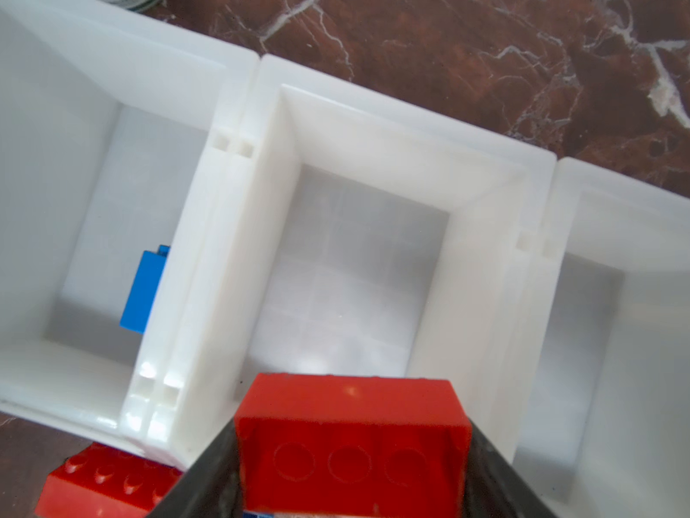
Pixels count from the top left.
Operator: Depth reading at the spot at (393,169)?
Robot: It's 15.0 centimetres away.
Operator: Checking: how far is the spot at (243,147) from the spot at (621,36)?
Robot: About 26.6 centimetres, straight-line.
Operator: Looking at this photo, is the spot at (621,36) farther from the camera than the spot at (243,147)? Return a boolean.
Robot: True
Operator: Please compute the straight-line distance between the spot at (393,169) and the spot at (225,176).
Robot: Best guess: 8.1 centimetres.
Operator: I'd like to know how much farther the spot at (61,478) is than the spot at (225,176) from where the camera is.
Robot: Just about 4.1 centimetres.
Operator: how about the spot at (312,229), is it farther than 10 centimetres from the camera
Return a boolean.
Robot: True
